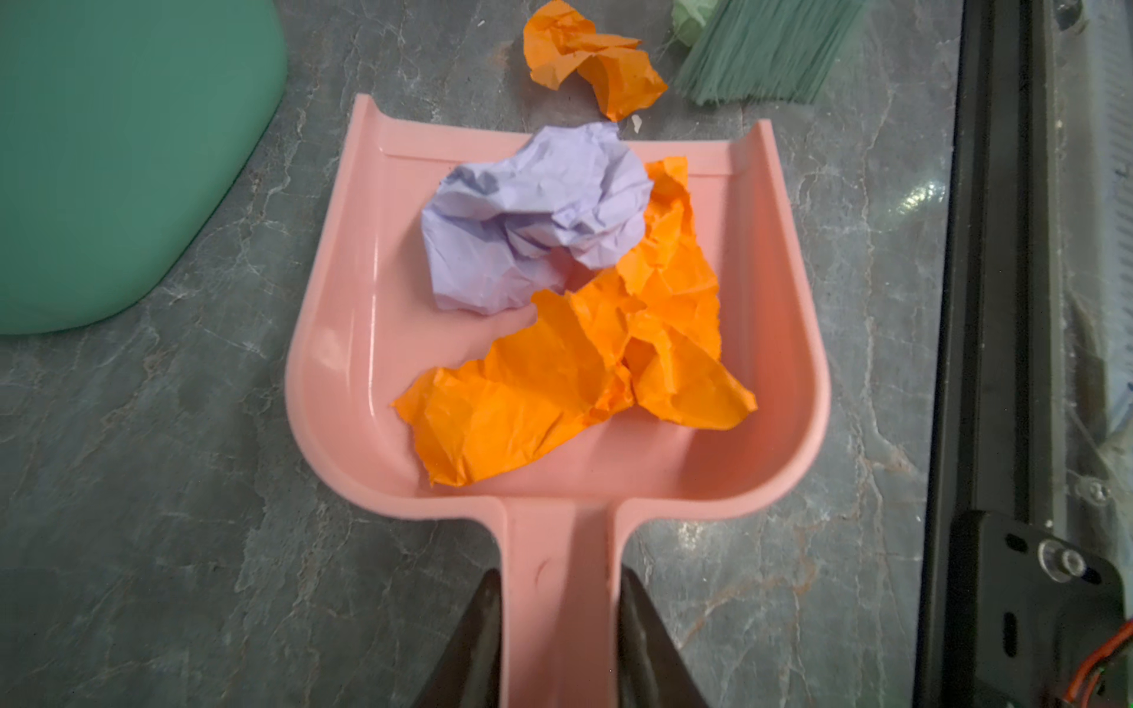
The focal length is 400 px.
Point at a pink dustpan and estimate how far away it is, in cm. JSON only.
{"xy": [639, 470], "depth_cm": 12.2}
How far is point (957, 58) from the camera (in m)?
0.27
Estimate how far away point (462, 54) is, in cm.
21.9
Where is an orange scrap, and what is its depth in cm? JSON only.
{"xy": [560, 48], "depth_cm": 21.3}
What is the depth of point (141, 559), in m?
0.14
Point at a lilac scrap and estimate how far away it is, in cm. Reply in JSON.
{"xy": [564, 197], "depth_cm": 11.9}
